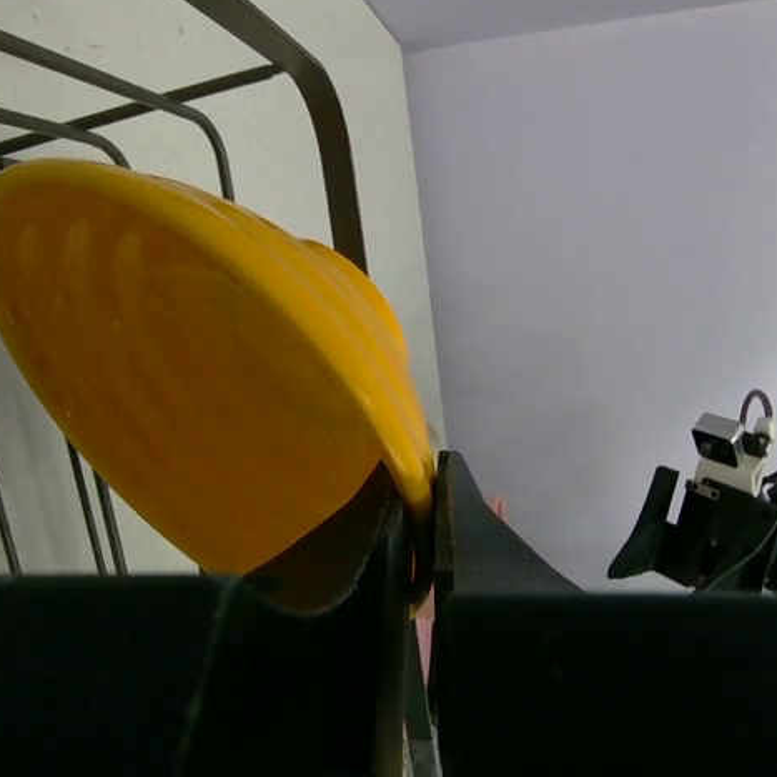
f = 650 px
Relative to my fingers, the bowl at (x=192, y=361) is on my left.
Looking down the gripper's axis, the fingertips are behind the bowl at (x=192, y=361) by 2 centimetres.
